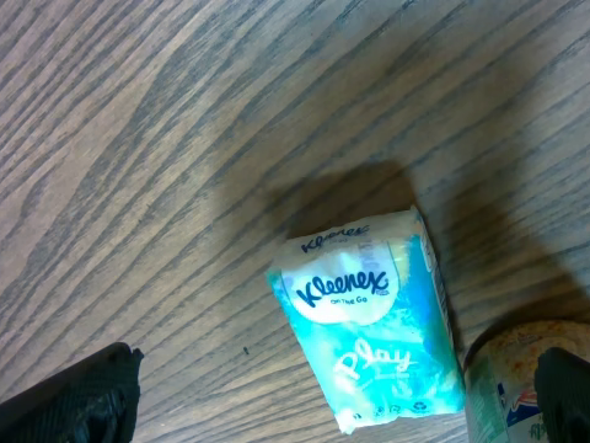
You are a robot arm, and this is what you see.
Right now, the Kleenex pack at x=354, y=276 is 34 mm from the gripper tips.
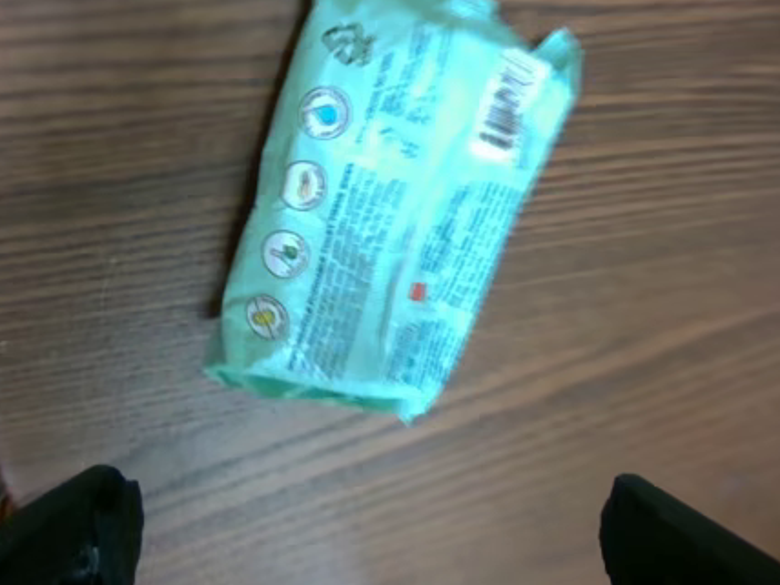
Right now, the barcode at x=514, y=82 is 116 mm from the gripper tips.
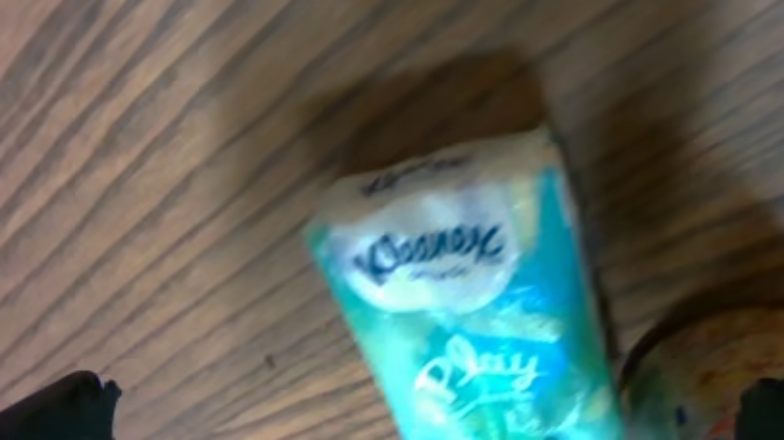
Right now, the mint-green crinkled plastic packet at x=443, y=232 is 36 mm from the gripper tips.
